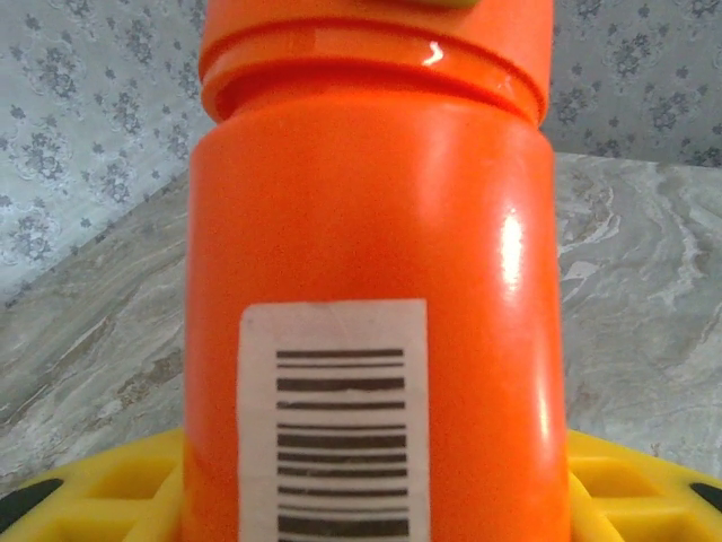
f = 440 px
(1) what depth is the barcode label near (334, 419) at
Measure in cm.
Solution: 4.4
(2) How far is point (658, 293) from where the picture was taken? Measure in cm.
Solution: 36.6
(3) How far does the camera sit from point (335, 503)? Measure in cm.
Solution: 4.5
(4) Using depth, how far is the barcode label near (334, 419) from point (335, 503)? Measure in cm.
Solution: 0.9
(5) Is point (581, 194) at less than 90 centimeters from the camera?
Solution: yes
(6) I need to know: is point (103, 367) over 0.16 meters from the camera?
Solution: yes
